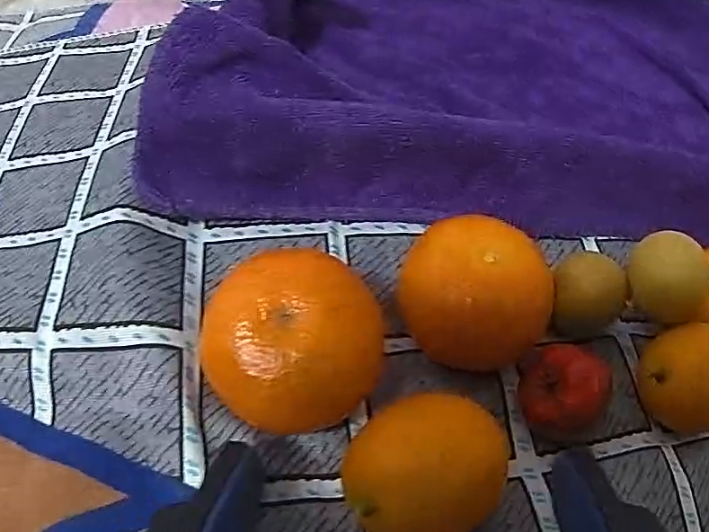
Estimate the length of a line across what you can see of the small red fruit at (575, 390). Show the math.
Actual size ≈ 2.3 cm
Edge pixels: (518, 390), (611, 390)
Apparent size = 611 - 518 = 93 px
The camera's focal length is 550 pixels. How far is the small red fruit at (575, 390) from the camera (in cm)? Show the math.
Distance = focal length · actual size / apparent size = 550 · 2.3 / 93 = 13.6 cm
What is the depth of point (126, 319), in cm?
12.8
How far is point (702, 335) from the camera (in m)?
0.134
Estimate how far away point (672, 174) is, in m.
0.163
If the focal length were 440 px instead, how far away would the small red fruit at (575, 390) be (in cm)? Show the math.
Distance = focal length · actual size / apparent size = 440 · 2.3 / 93 = 10.9 cm
